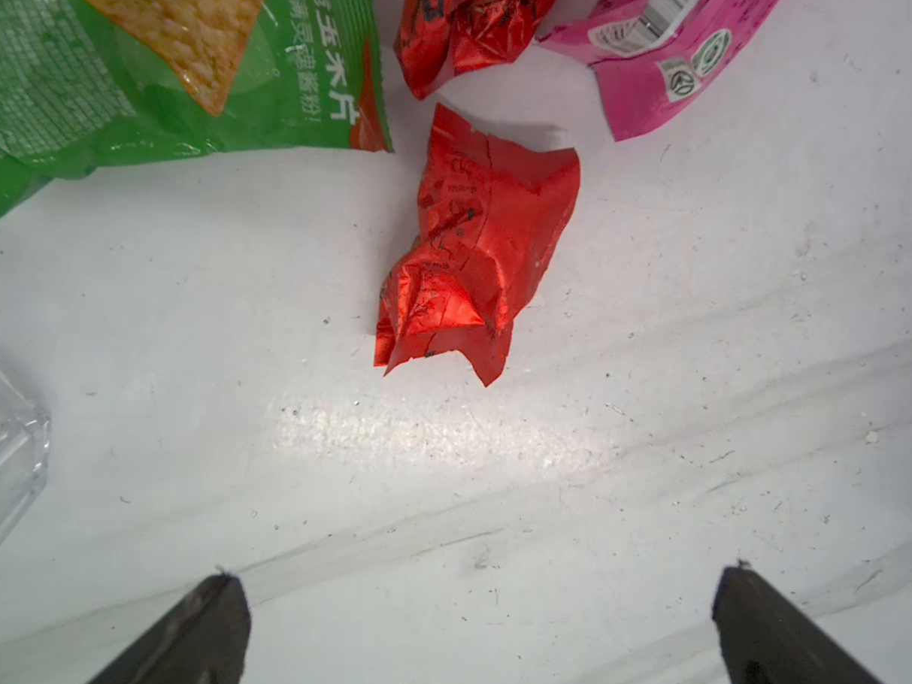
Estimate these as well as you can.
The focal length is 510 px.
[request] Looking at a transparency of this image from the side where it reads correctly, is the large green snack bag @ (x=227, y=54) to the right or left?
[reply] Left
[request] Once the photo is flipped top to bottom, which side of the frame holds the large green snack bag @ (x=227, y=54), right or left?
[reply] Left
